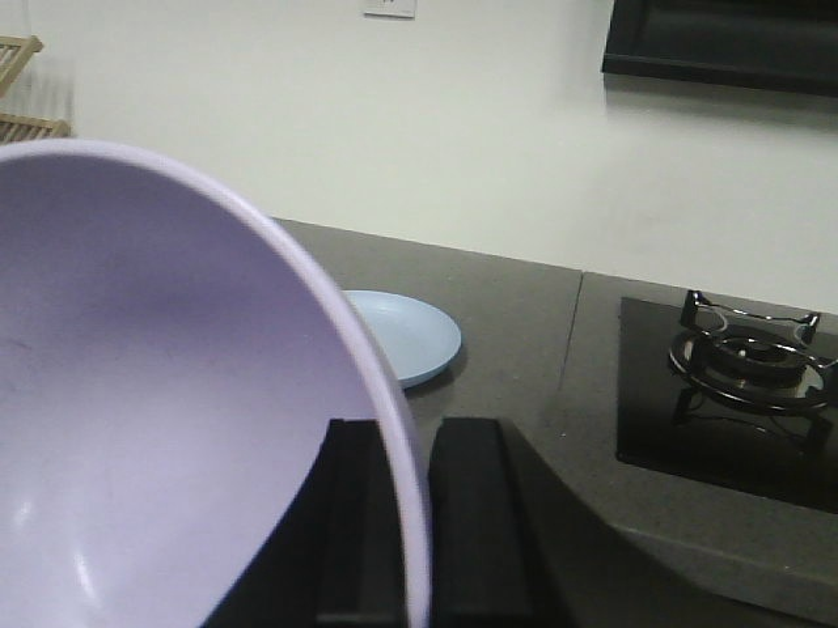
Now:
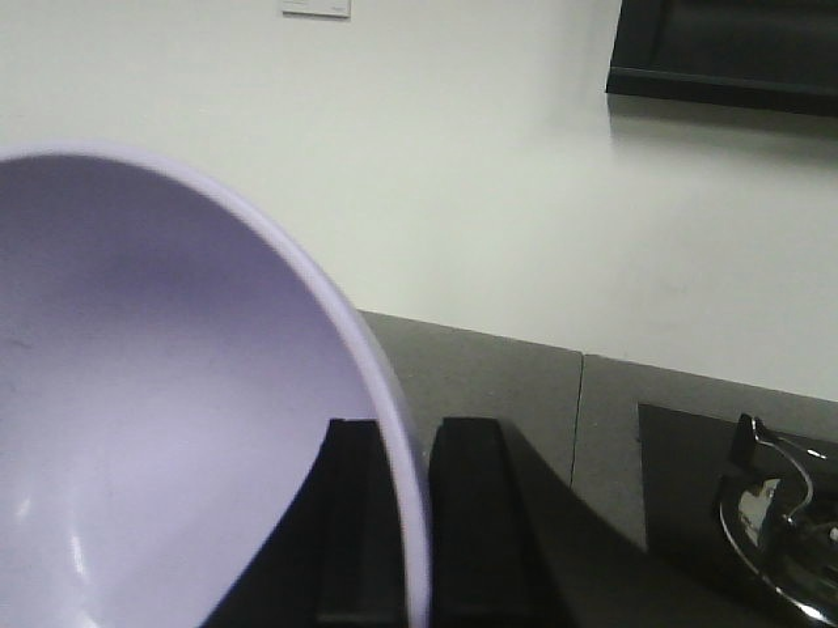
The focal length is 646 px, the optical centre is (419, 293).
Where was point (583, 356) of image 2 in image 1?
[582, 274]
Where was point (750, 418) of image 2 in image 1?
[694, 291]
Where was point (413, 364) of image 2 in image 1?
[457, 272]
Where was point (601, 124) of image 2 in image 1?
[597, 96]
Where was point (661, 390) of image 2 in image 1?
[640, 292]
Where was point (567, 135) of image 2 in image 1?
[573, 104]
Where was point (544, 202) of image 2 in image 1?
[555, 154]
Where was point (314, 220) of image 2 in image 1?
[381, 170]
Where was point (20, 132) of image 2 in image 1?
[153, 103]
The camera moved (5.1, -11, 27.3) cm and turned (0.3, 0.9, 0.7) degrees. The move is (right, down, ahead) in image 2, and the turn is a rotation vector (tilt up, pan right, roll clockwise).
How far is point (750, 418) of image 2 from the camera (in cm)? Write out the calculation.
Same point in image 1: (694, 291)
Lens distortion: small
Corrected for the turn = (694, 291) rotated by (-0.3, -0.9, -0.7) degrees = (682, 291)
Parallax in y = 291 - 418 = -127 px
Pixels from centre = 291 - 293 = -2 px
Depth = (focal length * move down - pixels from centre * move ahead) / parallax = (646 * (-11) - (-2) * 27.3) / (-127) = (-7106 - (-54.6)) / (-127) = -7051.4 / (-127) = 55.5 cm
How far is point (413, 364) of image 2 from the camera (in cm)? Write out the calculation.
Same point in image 1: (457, 272)
Lens distortion: small
Corrected for the turn = (457, 272) rotated by (-0.3, -0.9, -0.7) degrees = (447, 275)
Parallax in y = 275 - 364 = -89 px
Pixels from centre = 275 - 293 = -18 px
Depth = (focal length * move down - pixels from centre * move ahead) / parallax = (646 * (-11) - (-18) * 27.3) / (-89) = (-7106 - (-491.4)) / (-89) = -6614.6 / (-89) = 74.3 cm
